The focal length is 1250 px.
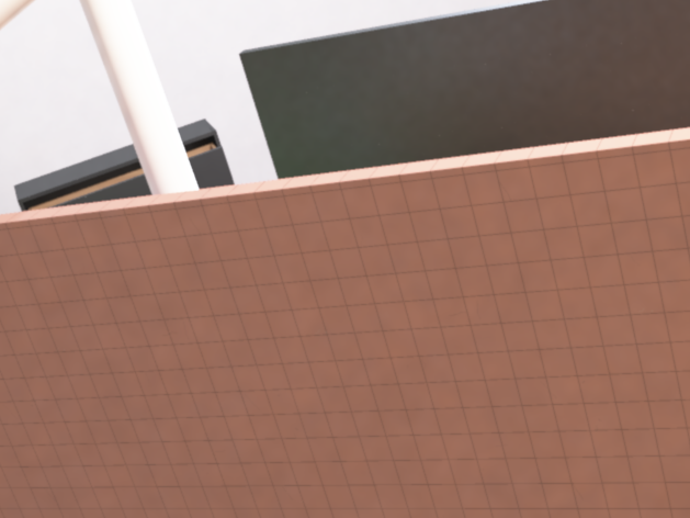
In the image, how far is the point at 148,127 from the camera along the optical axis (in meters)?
1.203

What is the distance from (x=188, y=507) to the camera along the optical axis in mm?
1070

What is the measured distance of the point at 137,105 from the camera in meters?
1.195

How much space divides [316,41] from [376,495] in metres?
1.142

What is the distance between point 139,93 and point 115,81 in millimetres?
25

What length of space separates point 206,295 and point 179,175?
0.298 m

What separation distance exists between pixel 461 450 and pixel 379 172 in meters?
0.225

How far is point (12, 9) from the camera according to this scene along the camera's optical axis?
1166 millimetres

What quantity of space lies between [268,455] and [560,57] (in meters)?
1.040

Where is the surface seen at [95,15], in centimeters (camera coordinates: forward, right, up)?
(116.2, -23.1, 22.5)

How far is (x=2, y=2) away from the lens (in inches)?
45.59

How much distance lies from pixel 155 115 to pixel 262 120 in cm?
90.2

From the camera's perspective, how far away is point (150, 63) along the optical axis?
119.7 centimetres

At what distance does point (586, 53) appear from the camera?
1.842 meters

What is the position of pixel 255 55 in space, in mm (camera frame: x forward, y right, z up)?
(2046, -147, 333)

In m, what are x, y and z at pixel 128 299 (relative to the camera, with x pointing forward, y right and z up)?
(0.985, -0.169, -0.031)

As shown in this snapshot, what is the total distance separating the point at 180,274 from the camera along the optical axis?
955 mm

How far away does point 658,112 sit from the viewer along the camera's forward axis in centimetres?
184.4
